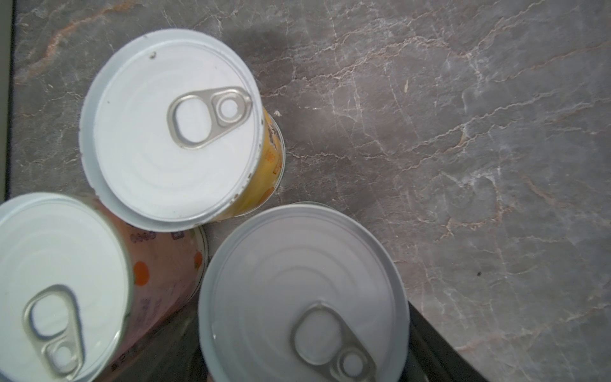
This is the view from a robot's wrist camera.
(1) Quick one: is the can @ column 181, row 142 under 5 centimeters wide? Return a boolean.
Solution: false
